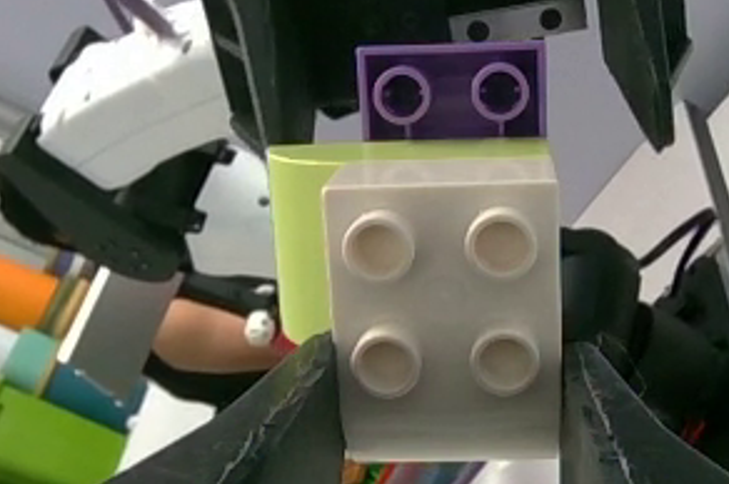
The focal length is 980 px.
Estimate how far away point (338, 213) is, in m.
0.130
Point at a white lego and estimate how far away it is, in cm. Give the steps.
Pixel: (445, 245)
Edge pixels: (332, 312), (559, 307)
Size in the image = √((559 − 332)² + (312 − 307)²) = 227 px
Actual size ≈ 3.1 cm
Distance = focal length × actual size ÷ size in the image = 980 × 3.1 ÷ 227 = 13.4 cm
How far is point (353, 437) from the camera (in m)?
0.138
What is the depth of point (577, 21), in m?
0.264
